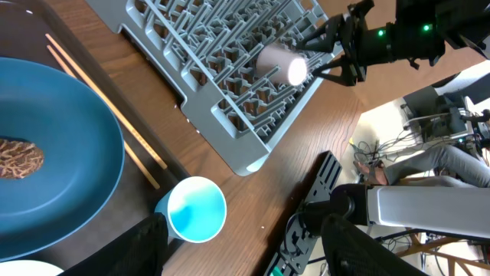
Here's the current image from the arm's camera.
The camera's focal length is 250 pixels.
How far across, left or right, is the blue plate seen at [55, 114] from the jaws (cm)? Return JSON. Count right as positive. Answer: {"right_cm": -23.7}
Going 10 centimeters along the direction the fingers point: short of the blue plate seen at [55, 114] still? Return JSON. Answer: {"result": true}
